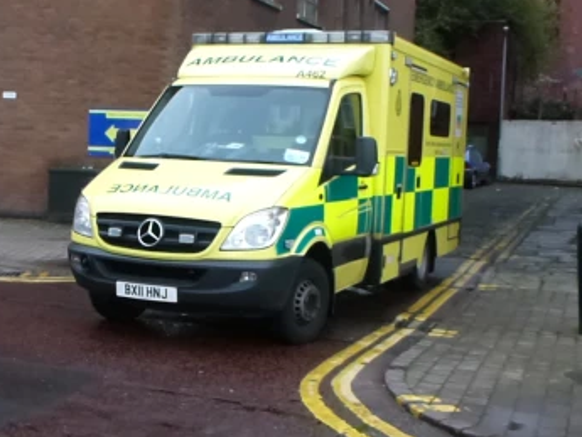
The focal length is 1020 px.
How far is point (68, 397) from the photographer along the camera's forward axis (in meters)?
6.57

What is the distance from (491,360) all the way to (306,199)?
6.44 ft

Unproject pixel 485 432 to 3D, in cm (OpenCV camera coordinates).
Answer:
(116, 128, 611)

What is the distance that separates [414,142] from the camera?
10642 mm

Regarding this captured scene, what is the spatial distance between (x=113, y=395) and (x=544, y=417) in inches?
109

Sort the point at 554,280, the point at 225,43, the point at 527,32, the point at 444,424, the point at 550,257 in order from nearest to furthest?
the point at 444,424 → the point at 225,43 → the point at 554,280 → the point at 550,257 → the point at 527,32

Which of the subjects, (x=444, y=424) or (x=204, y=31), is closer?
(x=444, y=424)

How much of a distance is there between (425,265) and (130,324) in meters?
4.31

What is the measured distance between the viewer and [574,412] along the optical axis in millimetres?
6630

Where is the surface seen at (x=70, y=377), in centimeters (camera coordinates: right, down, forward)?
(-155, 111, 709)

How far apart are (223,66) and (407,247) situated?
2878mm

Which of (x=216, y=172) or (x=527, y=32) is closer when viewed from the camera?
(x=216, y=172)

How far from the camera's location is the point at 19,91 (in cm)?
1697

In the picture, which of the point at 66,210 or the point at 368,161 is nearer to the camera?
the point at 368,161

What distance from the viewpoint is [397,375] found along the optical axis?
24.7ft

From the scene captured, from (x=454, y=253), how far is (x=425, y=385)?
8.64 meters

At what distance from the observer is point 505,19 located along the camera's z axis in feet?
146

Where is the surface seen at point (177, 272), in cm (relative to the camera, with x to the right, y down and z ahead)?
(-87, 42, 780)

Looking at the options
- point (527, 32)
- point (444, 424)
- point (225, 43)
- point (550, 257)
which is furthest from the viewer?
point (527, 32)

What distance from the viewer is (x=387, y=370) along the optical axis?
304 inches

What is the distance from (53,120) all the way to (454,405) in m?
11.7

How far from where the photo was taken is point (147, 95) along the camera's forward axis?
53.9ft

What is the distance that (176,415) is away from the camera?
6284 mm
